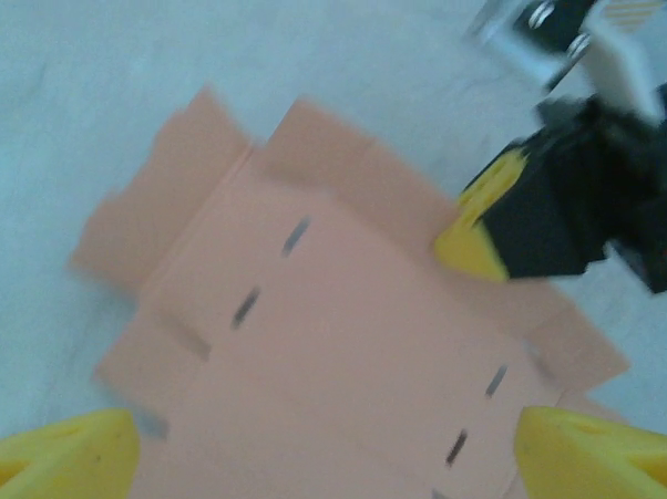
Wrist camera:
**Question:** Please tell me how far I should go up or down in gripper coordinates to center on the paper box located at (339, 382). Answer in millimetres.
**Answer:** 85 down

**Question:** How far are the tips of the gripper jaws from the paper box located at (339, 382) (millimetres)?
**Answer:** 143

